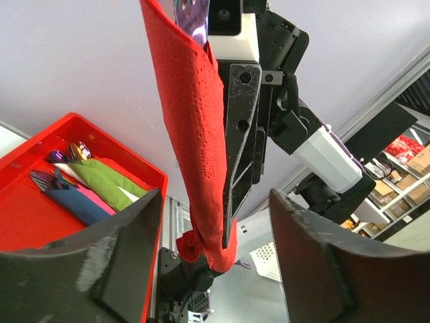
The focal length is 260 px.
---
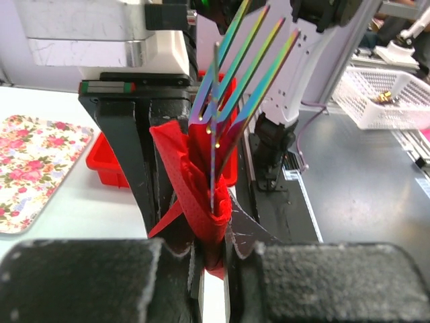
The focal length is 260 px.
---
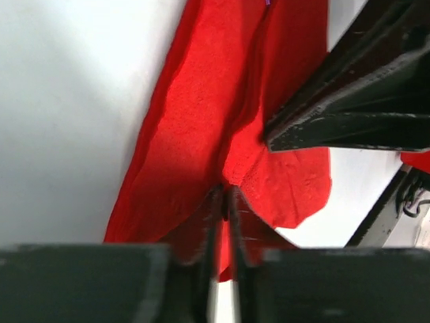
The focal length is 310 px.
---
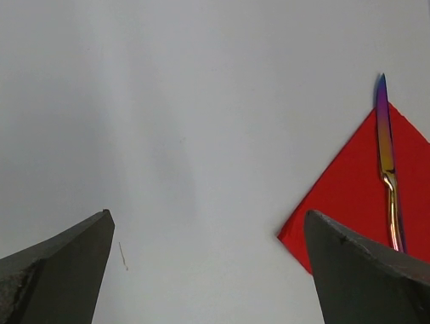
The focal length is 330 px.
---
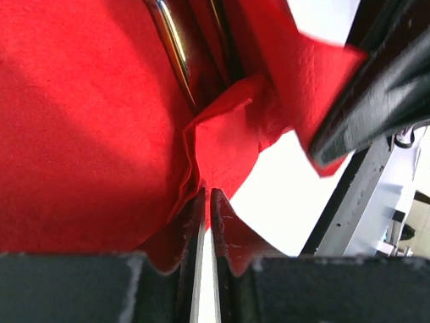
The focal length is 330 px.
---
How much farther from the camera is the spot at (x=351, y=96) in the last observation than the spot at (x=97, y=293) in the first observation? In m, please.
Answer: 0.037
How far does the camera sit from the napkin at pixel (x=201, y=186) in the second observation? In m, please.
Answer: 0.088
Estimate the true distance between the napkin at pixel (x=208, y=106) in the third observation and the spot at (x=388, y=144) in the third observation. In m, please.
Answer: 0.089
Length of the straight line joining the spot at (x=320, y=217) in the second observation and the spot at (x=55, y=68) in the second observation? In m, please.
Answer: 0.855
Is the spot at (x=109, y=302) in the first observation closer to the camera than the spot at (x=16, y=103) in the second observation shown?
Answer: Yes
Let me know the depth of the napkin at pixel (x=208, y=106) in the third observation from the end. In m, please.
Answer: 0.124
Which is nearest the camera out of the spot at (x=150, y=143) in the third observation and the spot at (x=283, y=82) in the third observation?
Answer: spot at (x=150, y=143) in the third observation
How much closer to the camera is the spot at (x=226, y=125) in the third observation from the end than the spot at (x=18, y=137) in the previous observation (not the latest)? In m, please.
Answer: 0.138
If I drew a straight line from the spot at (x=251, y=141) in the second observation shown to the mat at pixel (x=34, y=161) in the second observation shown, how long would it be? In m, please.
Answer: 0.506
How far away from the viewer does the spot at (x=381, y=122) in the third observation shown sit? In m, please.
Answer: 0.142
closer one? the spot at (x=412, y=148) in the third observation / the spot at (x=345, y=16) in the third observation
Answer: spot at (x=412, y=148) in the third observation
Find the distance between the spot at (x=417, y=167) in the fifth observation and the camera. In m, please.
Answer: 0.908
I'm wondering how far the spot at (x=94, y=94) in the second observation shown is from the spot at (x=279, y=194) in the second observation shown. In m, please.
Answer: 0.509
